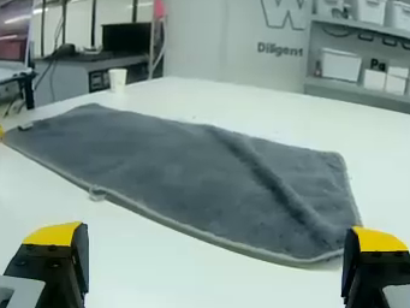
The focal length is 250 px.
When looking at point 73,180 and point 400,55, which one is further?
point 400,55

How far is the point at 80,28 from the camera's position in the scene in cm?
398.8

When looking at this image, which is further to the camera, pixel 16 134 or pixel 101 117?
pixel 101 117

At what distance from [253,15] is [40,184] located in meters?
2.791

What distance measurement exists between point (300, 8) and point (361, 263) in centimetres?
287.4

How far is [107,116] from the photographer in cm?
62.9

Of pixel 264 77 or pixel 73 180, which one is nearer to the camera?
pixel 73 180

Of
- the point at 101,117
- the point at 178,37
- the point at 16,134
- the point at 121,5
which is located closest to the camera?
the point at 16,134

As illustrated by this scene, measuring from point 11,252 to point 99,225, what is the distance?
0.120 m

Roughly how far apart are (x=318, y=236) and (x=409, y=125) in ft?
2.682

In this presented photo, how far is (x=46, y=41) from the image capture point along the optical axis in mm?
4436

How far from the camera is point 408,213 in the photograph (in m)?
0.304

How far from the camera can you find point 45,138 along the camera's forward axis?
1.555 feet

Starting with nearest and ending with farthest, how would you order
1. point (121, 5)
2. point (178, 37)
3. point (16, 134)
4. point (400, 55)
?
point (16, 134) < point (400, 55) < point (178, 37) < point (121, 5)

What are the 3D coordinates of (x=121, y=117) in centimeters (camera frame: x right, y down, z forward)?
(-21.3, -9.0, 62.6)

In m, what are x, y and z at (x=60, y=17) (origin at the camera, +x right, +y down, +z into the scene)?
(-3.036, -2.684, 4.079)

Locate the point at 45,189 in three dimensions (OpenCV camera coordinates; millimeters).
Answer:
(-243, 64, 334)

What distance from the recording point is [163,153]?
0.454 metres

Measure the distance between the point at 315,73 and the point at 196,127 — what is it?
6.780ft

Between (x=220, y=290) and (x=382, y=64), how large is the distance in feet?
9.407

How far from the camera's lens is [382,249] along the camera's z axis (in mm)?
79

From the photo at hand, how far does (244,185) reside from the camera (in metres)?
0.377

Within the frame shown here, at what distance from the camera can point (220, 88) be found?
1.113 m
